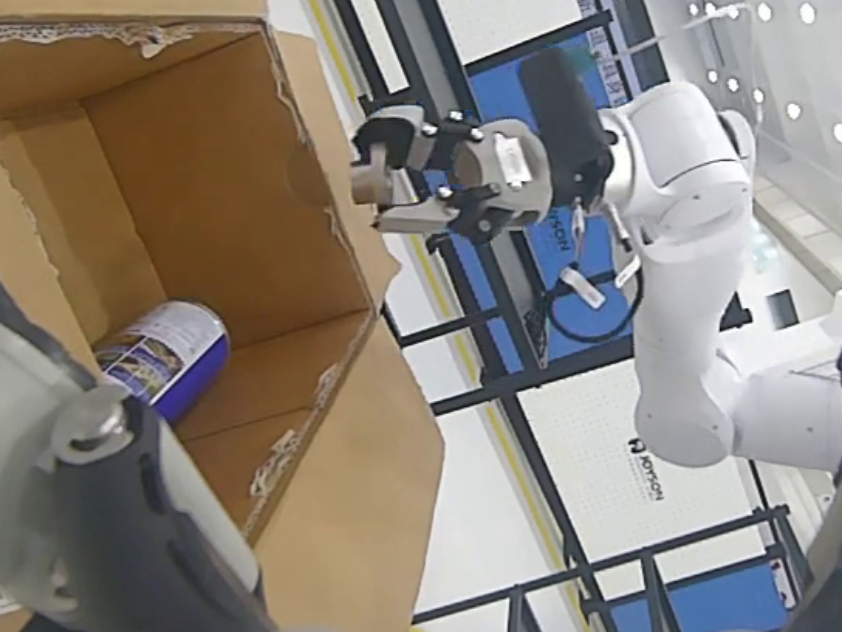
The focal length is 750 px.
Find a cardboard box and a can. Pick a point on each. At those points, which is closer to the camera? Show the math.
Cardboard box: at (107, 109), depth ≈ 53.5 cm
Can: at (169, 352), depth ≈ 44.8 cm
Depths: 44.8 < 53.5
Closer: can
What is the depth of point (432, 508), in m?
0.501
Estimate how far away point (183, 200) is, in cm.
55.0
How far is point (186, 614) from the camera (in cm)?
7.0
